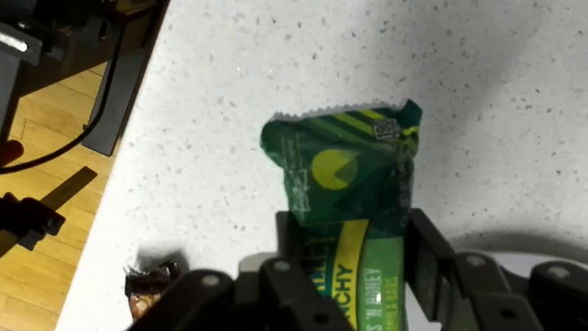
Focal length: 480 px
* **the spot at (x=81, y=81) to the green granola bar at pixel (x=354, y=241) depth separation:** 948 mm
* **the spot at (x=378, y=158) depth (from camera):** 150 mm
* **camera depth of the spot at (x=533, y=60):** 240 mm
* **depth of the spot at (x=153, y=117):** 247 mm
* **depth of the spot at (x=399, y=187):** 153 mm
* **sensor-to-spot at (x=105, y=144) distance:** 1109 mm
